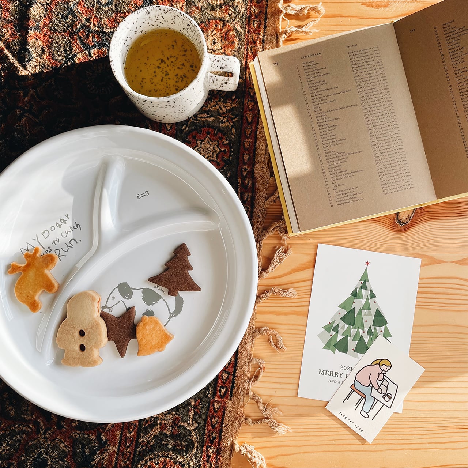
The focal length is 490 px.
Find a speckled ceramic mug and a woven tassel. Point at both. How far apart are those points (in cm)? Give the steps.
Speckled ceramic mug: pixel (199, 83), depth ≈ 41.8 cm
Woven tassel: pixel (275, 293), depth ≈ 49.8 cm
Gap in the image plane ≈ 20.1 cm
Depth gap = 49.8 - 41.8 = 8.0 cm
Distance = √(gap in the image plane² + depth gap²) = √(20.1² + 8.0²) = 21.6 cm
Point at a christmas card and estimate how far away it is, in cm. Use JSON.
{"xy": [354, 312], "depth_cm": 50.1}
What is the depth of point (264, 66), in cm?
47.7
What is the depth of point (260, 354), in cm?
50.2
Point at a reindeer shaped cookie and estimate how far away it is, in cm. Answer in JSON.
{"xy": [34, 278], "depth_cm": 43.5}
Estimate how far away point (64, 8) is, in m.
0.492
